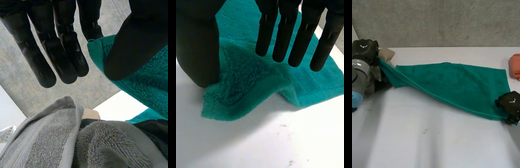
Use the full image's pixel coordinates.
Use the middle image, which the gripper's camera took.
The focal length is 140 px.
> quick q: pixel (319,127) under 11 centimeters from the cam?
No
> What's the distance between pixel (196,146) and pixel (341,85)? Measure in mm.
304 millimeters
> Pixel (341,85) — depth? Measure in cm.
29.6 centimeters
